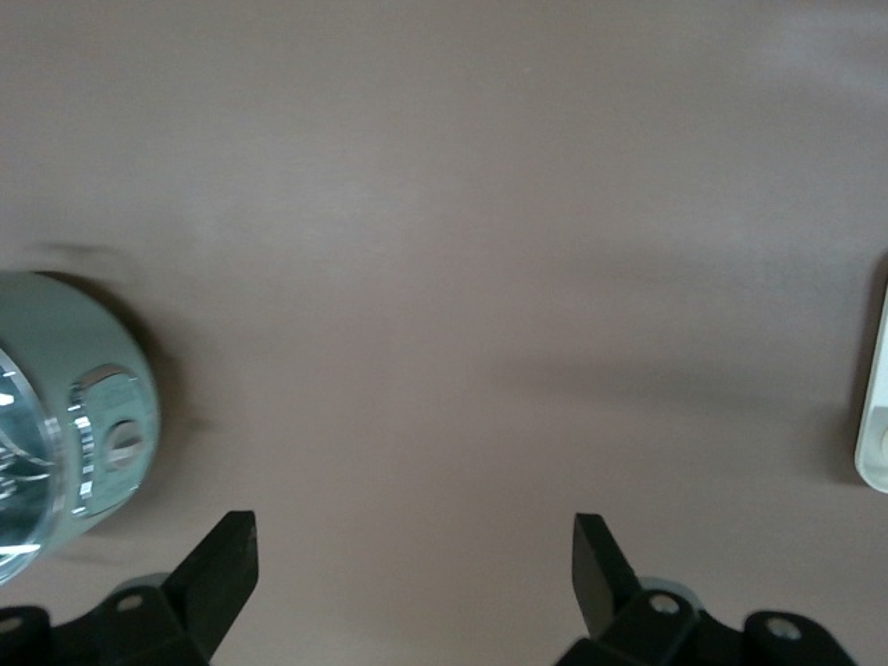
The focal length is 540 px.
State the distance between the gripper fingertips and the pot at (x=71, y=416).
35.3 centimetres
